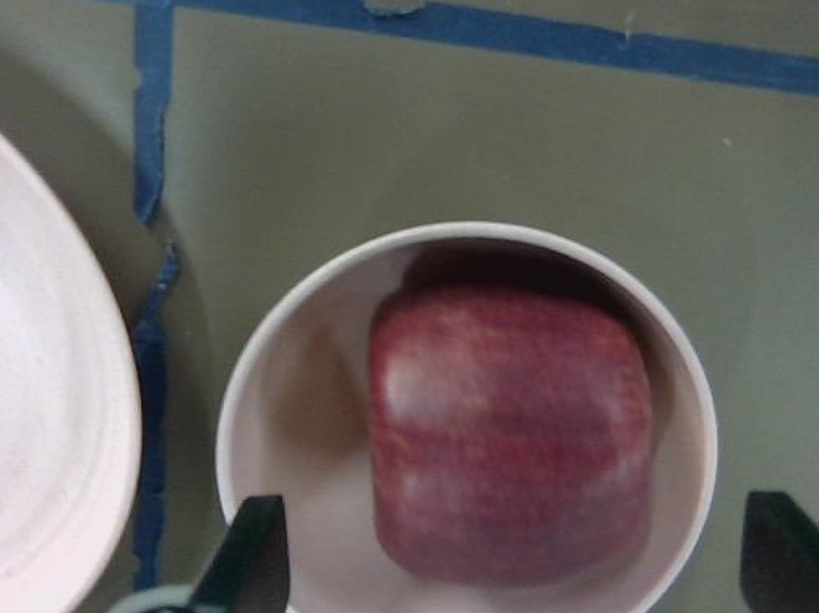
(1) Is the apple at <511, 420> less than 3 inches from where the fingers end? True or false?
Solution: true
